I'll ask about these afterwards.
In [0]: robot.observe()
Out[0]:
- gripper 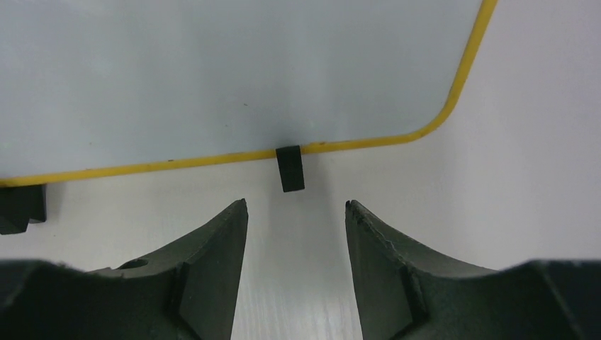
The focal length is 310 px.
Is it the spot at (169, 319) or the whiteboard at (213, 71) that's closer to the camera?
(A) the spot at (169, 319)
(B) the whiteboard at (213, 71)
A
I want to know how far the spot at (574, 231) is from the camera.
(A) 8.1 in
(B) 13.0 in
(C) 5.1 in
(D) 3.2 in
A
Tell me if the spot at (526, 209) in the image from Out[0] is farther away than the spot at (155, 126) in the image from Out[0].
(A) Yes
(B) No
A
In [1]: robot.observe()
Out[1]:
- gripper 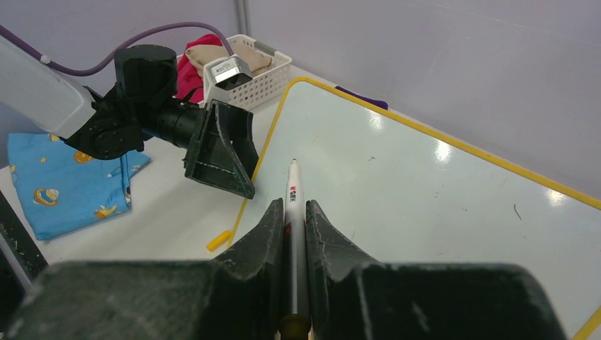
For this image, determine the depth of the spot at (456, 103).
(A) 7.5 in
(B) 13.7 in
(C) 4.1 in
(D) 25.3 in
D
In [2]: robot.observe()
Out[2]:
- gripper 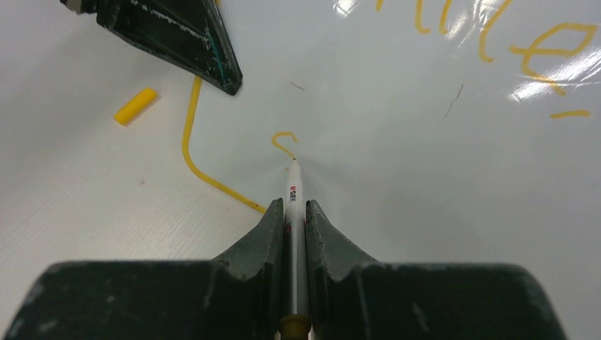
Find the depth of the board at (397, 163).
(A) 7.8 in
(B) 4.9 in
A
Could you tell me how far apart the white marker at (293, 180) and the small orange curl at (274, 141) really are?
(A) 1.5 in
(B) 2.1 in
B
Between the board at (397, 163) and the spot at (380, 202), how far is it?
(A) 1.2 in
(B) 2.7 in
A
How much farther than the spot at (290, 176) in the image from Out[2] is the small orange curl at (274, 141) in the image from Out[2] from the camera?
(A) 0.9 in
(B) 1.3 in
B
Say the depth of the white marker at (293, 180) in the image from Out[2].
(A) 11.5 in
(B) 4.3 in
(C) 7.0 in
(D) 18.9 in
C
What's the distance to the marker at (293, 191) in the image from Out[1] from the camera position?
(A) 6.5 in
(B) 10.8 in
A
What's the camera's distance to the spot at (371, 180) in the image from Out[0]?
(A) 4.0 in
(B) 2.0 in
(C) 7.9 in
C
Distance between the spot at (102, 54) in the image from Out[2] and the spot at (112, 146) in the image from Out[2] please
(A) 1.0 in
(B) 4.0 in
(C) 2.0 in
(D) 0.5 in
B
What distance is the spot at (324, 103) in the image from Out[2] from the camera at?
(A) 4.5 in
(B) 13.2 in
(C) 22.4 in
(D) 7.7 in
D
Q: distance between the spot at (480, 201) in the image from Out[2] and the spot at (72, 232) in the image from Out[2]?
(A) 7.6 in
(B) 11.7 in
B
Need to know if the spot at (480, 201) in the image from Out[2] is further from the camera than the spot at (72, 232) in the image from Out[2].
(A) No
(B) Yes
A
